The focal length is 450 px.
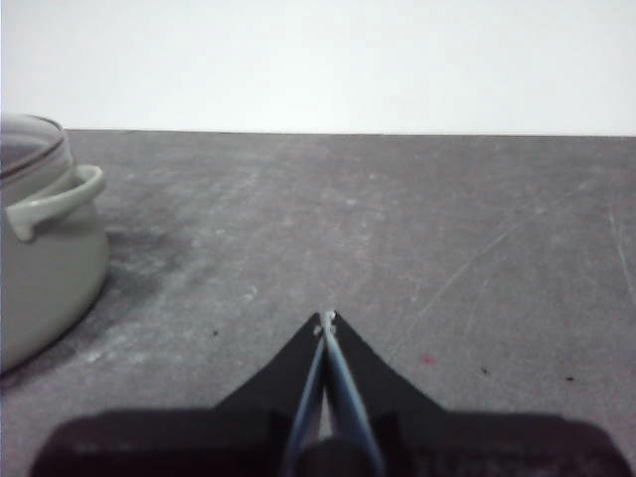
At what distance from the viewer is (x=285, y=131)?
80.3 cm

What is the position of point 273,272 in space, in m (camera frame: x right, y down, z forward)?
(-0.048, 0.033, 0.413)

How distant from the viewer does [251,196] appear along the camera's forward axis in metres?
0.566

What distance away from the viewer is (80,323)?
36.2 centimetres

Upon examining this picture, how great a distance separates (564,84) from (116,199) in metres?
0.660

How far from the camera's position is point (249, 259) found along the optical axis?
43.4cm

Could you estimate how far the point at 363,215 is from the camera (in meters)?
0.506

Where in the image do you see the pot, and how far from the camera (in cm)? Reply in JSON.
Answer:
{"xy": [45, 258], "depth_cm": 30.2}

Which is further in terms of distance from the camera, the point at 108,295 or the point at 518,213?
the point at 518,213

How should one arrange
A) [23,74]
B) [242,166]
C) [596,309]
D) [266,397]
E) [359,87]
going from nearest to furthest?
[266,397], [596,309], [242,166], [359,87], [23,74]

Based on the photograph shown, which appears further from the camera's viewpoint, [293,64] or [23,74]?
[23,74]

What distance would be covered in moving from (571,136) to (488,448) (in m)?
0.775

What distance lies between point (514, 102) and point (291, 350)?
2.345 feet

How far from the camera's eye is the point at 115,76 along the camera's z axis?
0.815 m

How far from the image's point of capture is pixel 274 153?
70.5 cm

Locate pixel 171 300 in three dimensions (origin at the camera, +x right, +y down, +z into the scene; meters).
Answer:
(-0.132, 0.054, 0.384)

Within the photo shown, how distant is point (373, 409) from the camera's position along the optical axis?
0.078 metres

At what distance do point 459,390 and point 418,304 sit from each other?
87 mm
